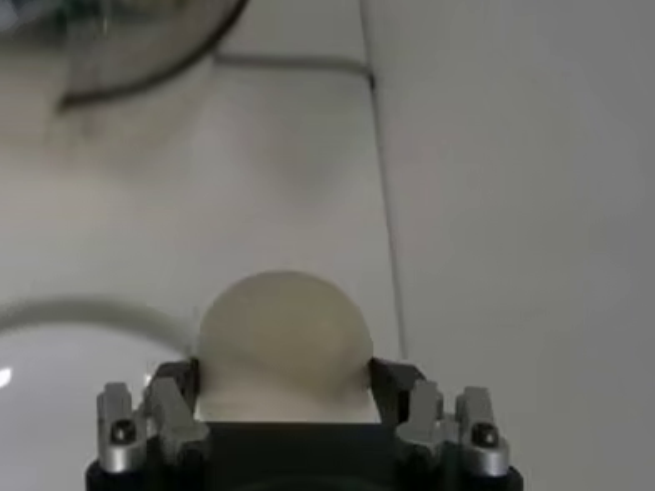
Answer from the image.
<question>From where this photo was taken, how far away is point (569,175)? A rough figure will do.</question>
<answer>roughly 14 in</answer>
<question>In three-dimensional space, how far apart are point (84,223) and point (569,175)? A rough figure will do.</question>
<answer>roughly 14 in</answer>
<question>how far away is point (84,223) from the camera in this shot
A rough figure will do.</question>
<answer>roughly 17 in</answer>
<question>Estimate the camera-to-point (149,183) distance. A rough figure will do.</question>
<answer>roughly 18 in</answer>
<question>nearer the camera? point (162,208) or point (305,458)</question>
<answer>point (305,458)</answer>
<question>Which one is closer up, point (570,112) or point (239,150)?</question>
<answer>point (570,112)</answer>
